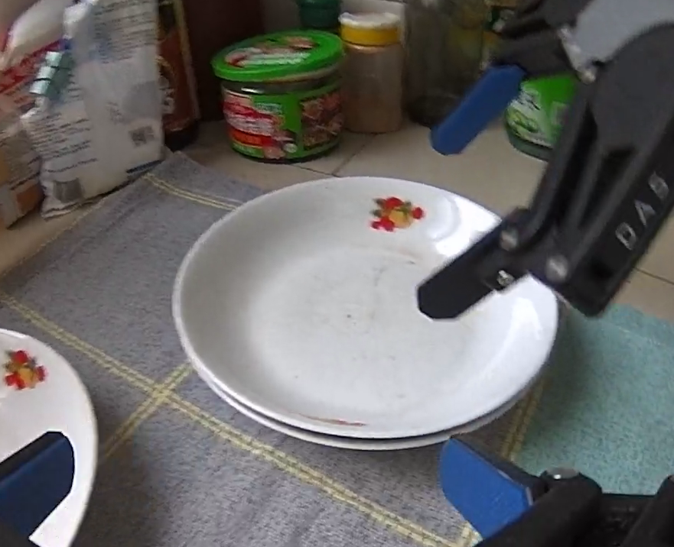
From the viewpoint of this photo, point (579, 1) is 0.197m away.
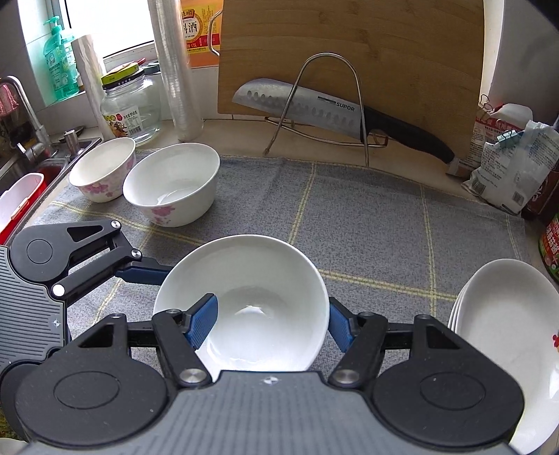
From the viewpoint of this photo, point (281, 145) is 0.367m away.
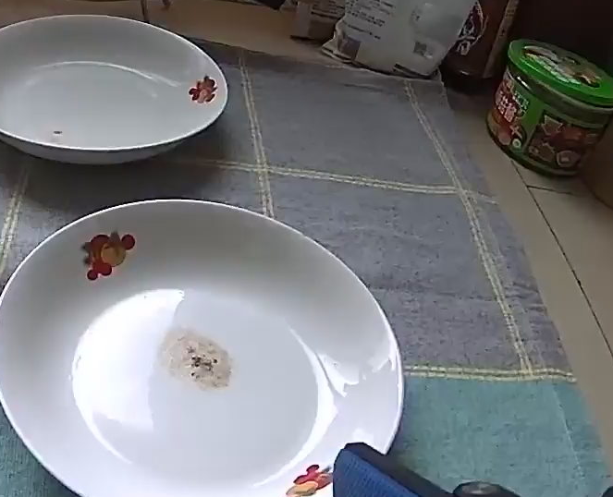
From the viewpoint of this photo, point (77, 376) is 0.287m away.
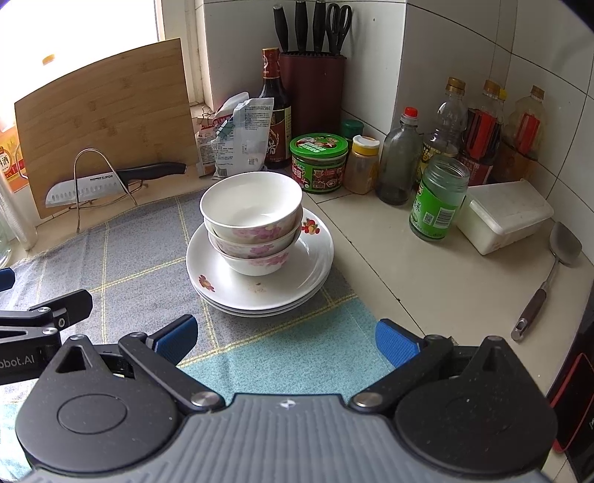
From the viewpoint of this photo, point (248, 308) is 0.283m away.
